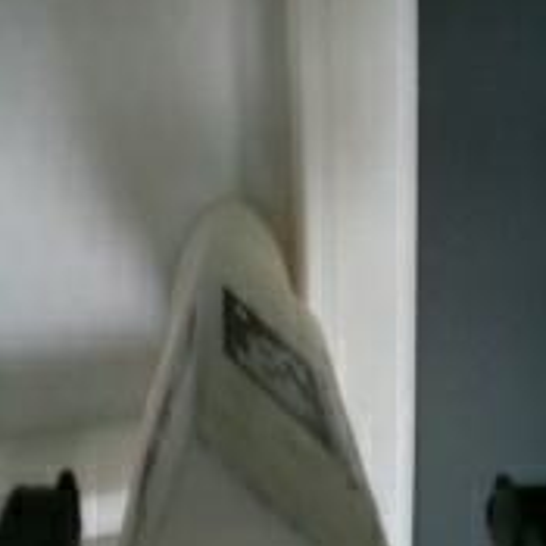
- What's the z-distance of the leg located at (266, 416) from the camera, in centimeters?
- approximately 7.6 centimeters
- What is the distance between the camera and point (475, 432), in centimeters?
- approximately 16.5 centimeters
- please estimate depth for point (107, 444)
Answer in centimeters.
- approximately 13.5 centimeters
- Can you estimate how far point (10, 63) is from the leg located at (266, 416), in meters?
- approximately 0.097 meters
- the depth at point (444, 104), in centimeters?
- approximately 14.7 centimeters
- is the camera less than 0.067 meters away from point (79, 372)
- nope
